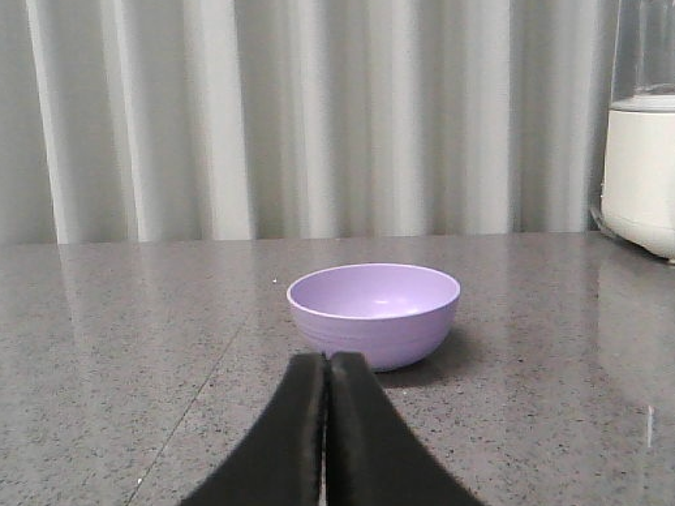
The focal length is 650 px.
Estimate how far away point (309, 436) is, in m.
0.087
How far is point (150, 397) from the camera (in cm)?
46.8
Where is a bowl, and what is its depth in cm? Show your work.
Pixel: (386, 325)
Edge pixels: (293, 316), (452, 316)
Size in the image = 452 - 293 = 159 px
Actual size ≈ 11.4 cm
Distance = focal length × actual size / size in the image = 650 × 11.4 / 159 = 46.6 cm
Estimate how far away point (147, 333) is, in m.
0.592
